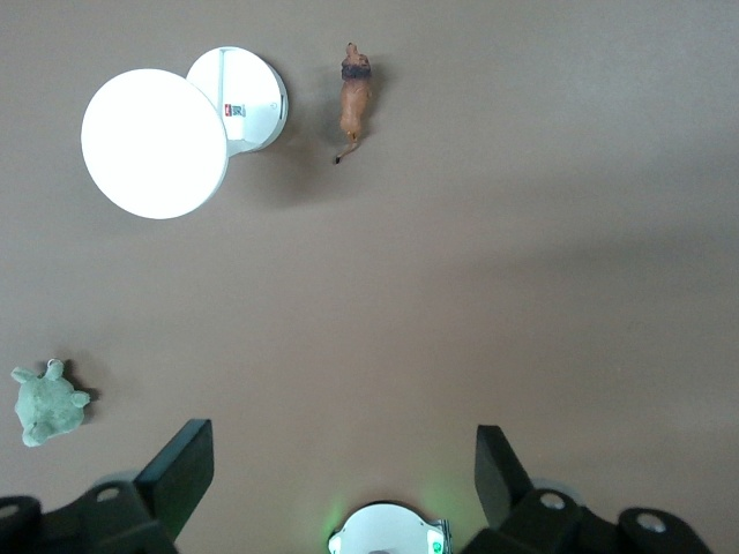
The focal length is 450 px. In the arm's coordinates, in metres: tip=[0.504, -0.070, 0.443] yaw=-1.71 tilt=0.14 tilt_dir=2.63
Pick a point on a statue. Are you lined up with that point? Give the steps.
Statue: at (355, 99)
Going straight down, the gripper lands at: (382, 254)
Gap right in the picture ≈ -0.025 m
Gap up in the picture ≈ 0.186 m
Picture right, in the arm's axes = (cos(yaw), sin(yaw)) = (cos(-1.71), sin(-1.71)) = (-0.139, -0.990)
Picture up, in the arm's axes = (-sin(yaw), cos(yaw)) = (0.990, -0.139)
Move = gap right * picture right + gap up * picture up = -0.025 * (-0.139, -0.990) + 0.186 * (0.990, -0.139) = (0.188, -0.001) m
Goal = tip + move = (0.504, -0.070) + (0.188, -0.001) = (0.692, -0.071) m
Length of the move = sqrt(0.188^2 + (-0.001)^2) = 0.188 m
Lined up (within 0.02 m)? 0.188 >= 0.02, so no
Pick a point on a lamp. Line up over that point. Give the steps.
Lamp: at (155, 141)
Going straight down, the gripper lands at: (382, 254)
Gap right in the picture ≈ -0.174 m
Gap up in the picture ≈ 0.132 m
Picture right, in the arm's axes = (cos(yaw), sin(yaw)) = (cos(-1.71), sin(-1.71)) = (-0.139, -0.990)
Picture up, in the arm's axes = (-sin(yaw), cos(yaw)) = (0.990, -0.139)
Move = gap right * picture right + gap up * picture up = -0.174 * (-0.139, -0.990) + 0.132 * (0.990, -0.139) = (0.155, 0.154) m
Goal = tip + move = (0.504, -0.070) + (0.155, 0.154) = (0.659, 0.084) m
Length of the move = sqrt(0.155^2 + 0.154^2) = 0.218 m
Lined up already (within 0.02 m)? 0.218 >= 0.02, so no
